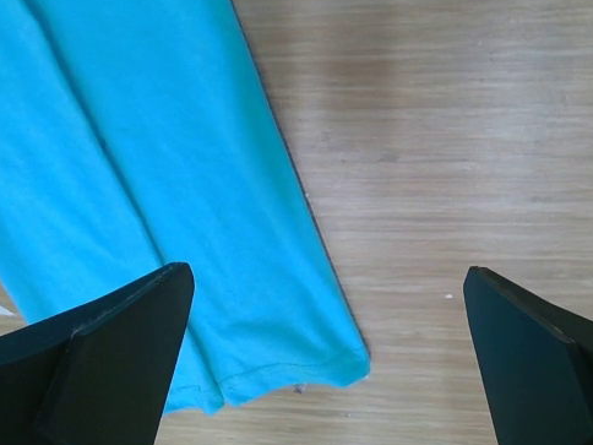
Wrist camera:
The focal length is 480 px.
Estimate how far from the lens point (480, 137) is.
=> 24 cm
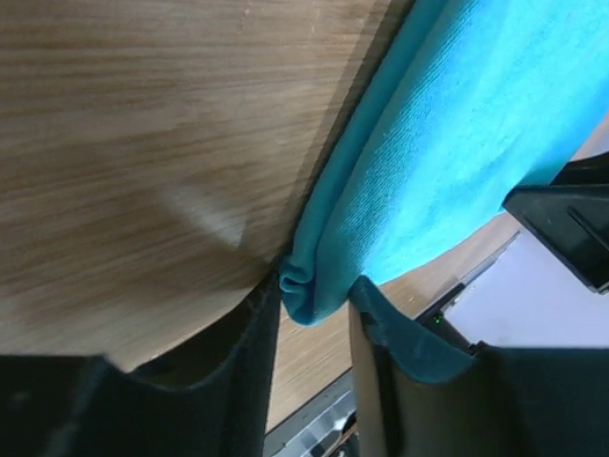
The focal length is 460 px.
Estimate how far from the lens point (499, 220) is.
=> 48 cm
